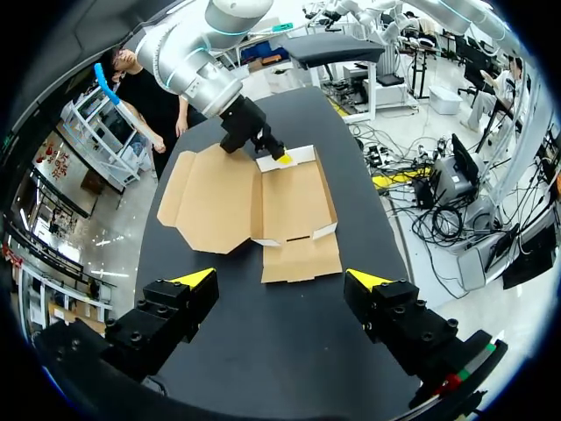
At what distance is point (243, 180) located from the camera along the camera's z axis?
0.379 meters

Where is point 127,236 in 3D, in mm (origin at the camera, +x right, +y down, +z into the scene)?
(-2014, 399, 1770)

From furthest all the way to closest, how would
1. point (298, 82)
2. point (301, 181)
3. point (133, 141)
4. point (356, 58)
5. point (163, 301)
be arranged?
point (133, 141) → point (298, 82) → point (356, 58) → point (301, 181) → point (163, 301)

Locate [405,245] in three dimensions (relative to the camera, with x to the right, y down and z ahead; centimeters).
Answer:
(68.7, 21.9, 85.0)

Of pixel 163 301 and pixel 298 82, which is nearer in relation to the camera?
pixel 163 301

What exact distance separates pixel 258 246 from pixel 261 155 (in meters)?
0.249

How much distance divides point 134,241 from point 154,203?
5.806 ft

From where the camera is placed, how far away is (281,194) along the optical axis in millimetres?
399

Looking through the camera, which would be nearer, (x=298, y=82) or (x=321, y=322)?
(x=321, y=322)

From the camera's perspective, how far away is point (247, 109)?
0.304 metres

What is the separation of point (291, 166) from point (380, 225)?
0.242 m

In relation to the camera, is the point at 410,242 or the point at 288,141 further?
the point at 410,242

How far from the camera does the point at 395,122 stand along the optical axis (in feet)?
4.682

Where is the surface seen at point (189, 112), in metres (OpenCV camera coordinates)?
(-0.630, -0.636, 1.037)

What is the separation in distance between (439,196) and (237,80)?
1155 millimetres

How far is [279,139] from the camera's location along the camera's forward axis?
0.498 m

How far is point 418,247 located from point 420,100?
6.150 feet

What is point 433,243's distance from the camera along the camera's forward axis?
2.511ft

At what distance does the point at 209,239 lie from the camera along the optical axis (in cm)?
30.0

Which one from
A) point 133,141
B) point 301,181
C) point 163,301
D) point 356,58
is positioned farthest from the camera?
point 133,141

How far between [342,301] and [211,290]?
238mm

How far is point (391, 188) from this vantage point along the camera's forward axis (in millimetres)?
1031

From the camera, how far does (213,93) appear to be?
0.255m
